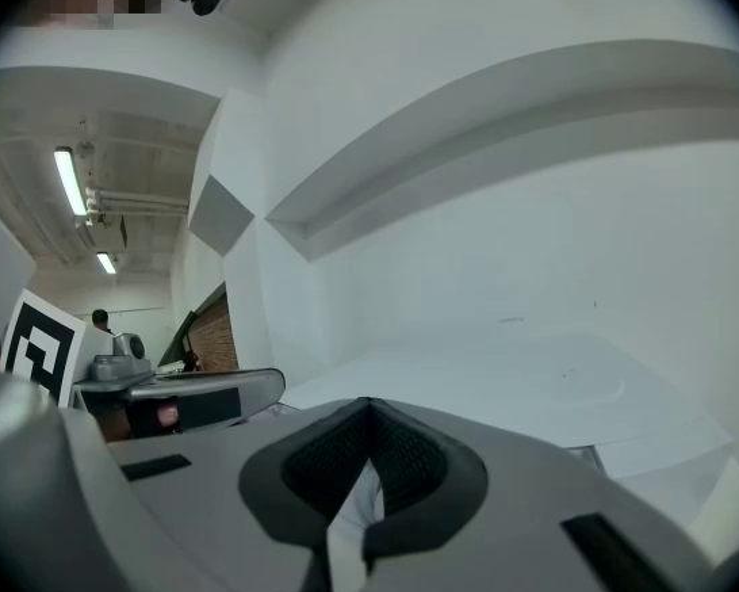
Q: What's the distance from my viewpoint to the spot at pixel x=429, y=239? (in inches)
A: Roughly 18.0in.
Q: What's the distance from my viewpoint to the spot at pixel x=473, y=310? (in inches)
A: Roughly 16.0in.
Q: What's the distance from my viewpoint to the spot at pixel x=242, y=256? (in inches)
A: Roughly 25.6in.
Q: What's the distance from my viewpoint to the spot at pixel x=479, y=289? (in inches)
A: Roughly 15.6in.
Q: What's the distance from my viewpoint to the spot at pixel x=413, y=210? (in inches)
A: Roughly 18.8in.
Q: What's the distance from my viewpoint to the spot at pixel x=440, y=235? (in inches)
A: Roughly 17.4in.
